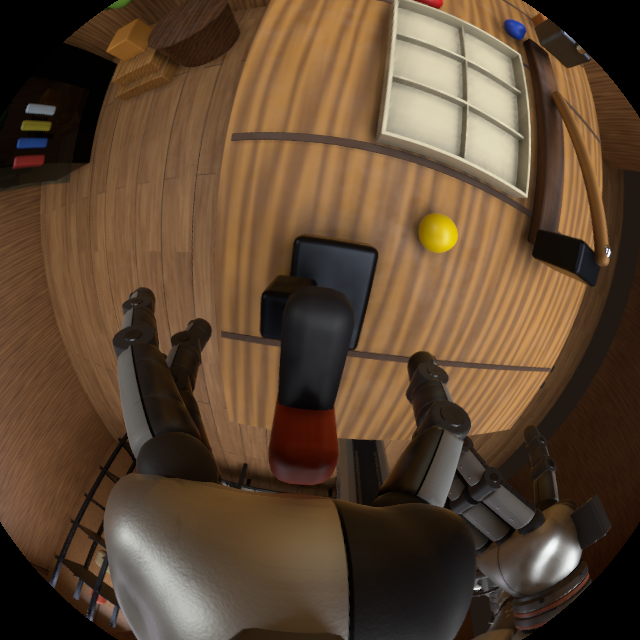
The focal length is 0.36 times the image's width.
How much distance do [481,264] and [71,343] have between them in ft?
11.100

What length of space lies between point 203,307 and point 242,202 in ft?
3.837

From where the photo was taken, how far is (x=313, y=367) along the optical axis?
3.34 inches

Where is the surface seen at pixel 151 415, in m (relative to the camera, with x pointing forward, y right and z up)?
(0.037, -0.037, -0.021)

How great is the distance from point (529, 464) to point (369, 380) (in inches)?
200.61

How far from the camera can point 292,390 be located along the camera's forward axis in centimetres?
9.1

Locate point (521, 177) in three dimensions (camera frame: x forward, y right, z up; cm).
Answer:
(20.0, 30.7, 21.7)

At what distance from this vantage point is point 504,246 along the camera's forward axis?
0.269 meters

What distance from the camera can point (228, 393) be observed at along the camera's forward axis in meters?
0.408

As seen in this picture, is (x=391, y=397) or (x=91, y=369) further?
(x=91, y=369)

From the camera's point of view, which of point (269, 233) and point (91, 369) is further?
point (91, 369)

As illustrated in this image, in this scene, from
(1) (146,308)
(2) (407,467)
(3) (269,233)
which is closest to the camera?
(2) (407,467)

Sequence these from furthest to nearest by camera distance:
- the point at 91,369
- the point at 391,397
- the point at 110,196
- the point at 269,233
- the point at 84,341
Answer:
the point at 91,369 → the point at 84,341 → the point at 110,196 → the point at 391,397 → the point at 269,233

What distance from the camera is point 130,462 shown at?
2.148 m

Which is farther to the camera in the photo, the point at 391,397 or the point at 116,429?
the point at 116,429

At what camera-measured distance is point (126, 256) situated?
1114mm

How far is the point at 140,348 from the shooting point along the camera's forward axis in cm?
5.5

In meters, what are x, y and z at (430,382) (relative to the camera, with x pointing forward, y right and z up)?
(0.103, 0.056, -0.032)

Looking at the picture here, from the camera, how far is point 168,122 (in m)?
0.758

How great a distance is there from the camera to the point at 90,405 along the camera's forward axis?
192.8 cm

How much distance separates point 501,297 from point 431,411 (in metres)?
0.355

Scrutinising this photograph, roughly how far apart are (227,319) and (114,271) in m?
1.618

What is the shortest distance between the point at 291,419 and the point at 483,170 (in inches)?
13.55
